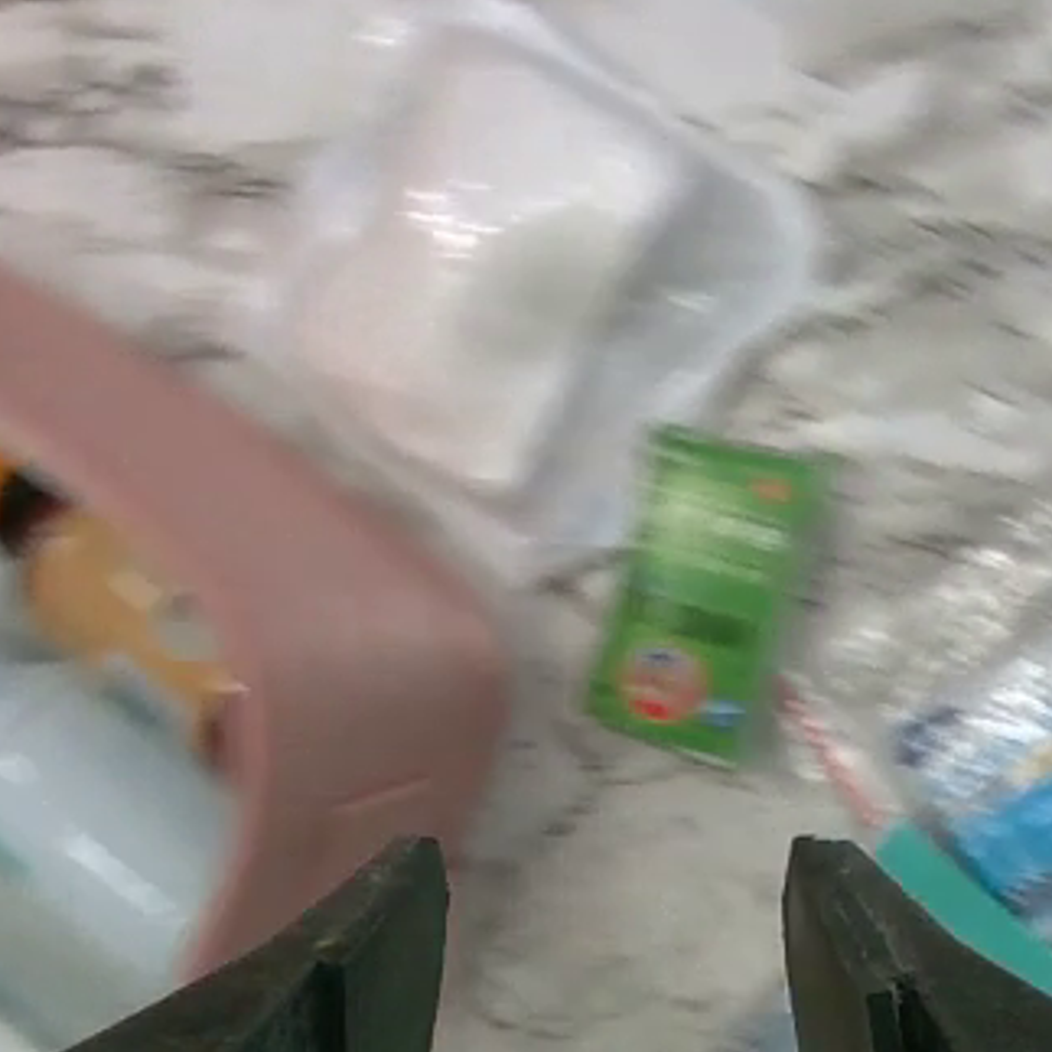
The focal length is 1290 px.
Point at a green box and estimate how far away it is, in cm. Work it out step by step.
Location: (727, 512)
Opposite edges: (667, 747), (746, 447)
Size in the image = sqrt((746 - 667)**2 + (747 - 447)**2) = 310 px
Real size ~ 5.6 cm
Distance from the camera = focal length * real size / size in the image = 1290 * 5.6 / 310 = 23.3 cm
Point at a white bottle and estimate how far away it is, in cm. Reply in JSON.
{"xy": [63, 796], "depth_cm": 24.6}
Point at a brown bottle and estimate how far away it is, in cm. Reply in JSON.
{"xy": [99, 604], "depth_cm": 23.7}
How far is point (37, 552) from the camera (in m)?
0.24
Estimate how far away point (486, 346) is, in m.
0.24
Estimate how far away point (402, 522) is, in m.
0.28
